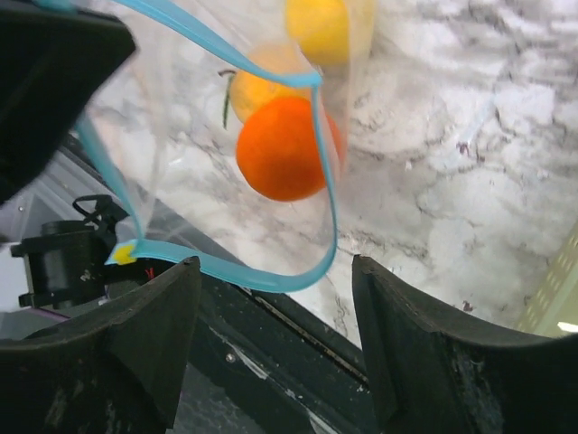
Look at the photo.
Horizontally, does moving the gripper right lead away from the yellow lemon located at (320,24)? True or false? false
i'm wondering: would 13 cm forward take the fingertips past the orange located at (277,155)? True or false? true
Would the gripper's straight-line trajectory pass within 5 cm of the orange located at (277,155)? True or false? true
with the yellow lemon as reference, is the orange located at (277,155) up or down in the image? down
